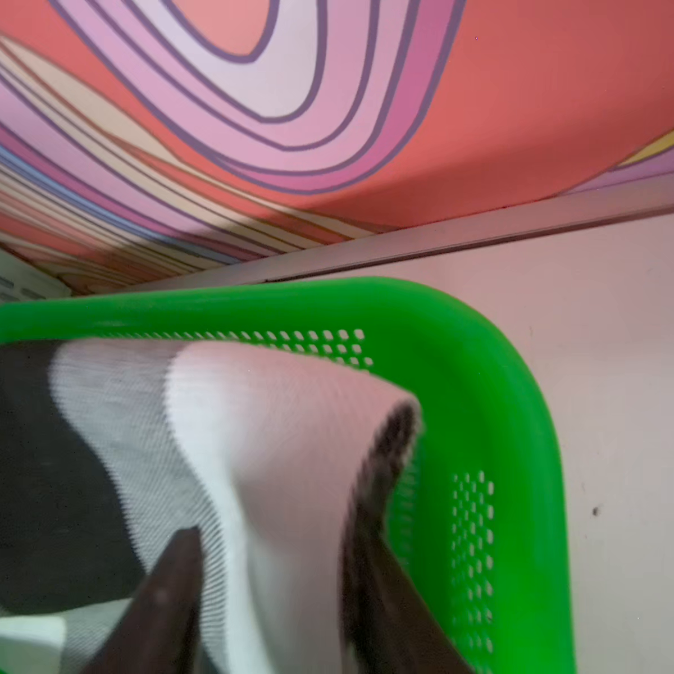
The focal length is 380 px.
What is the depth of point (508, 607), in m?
0.114
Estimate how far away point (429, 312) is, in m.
0.149
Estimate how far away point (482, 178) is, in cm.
24.7
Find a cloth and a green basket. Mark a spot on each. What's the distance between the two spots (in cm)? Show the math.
Cloth: at (11, 471), depth ≈ 15.7 cm
Green basket: at (476, 513), depth ≈ 14.0 cm
Offset in the image plane ≈ 18.5 cm
Depth offset = 15.7 − 14.0 = 1.7 cm
Straight-line distance = √(offset in the image plane² + depth offset²) = √(18.5² + 1.7²) = 18.6 cm
